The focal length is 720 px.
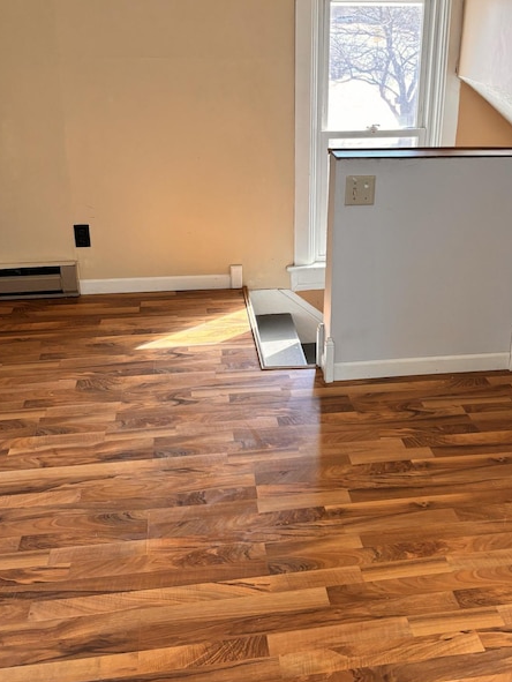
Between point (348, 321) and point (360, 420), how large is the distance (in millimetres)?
430

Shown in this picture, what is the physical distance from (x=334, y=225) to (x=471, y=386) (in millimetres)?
888

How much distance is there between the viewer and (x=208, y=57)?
3.57 metres

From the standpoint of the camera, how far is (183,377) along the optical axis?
3059 mm

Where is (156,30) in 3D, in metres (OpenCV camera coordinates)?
(-0.50, -1.54, 3.51)

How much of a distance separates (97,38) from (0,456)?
2.11m

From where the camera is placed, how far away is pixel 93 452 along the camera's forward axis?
8.42 feet

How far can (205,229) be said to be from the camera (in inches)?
155

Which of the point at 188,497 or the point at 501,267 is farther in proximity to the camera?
the point at 501,267

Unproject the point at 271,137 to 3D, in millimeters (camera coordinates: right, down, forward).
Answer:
(82, -1078, 3746)

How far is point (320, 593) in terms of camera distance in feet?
6.40

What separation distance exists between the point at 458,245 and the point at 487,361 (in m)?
0.55

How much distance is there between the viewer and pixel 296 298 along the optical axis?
4.11 meters

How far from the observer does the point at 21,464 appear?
252 centimetres

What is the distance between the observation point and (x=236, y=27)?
3525 millimetres

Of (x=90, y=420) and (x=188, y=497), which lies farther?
(x=90, y=420)

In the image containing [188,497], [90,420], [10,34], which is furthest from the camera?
[10,34]

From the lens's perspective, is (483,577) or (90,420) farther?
(90,420)

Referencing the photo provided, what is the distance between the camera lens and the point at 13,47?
11.5ft

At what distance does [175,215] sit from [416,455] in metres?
2.01

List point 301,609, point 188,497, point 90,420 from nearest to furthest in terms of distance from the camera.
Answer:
point 301,609 → point 188,497 → point 90,420

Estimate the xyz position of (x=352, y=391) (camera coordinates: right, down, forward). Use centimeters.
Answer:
(39, 21, 293)

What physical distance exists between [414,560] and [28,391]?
67.2 inches
